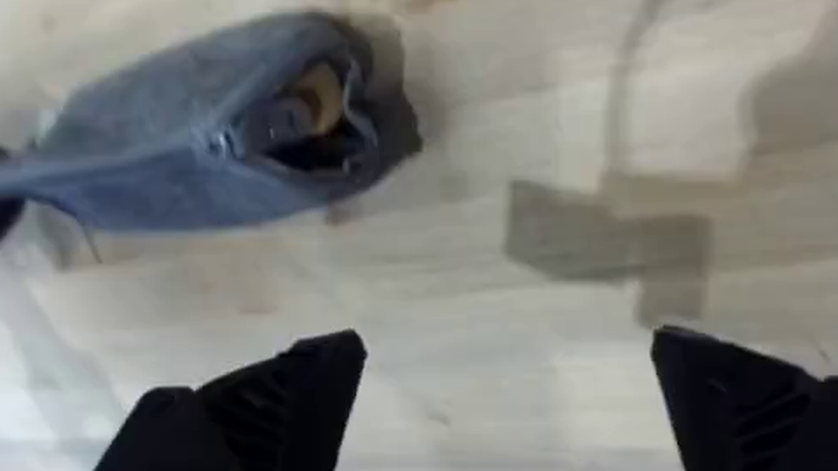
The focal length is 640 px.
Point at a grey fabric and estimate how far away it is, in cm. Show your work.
Pixel: (156, 157)
Edges: (160, 53), (213, 226)
Span in the image = √((213 - 160)² + (226 - 53)²) = 181 px
Real span ≈ 8.2 cm
Distance from the camera = focal length × real span / span in the image = 640 × 8.2 / 181 = 29.0 cm
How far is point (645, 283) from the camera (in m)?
0.295
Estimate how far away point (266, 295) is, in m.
0.385
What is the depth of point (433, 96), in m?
0.300
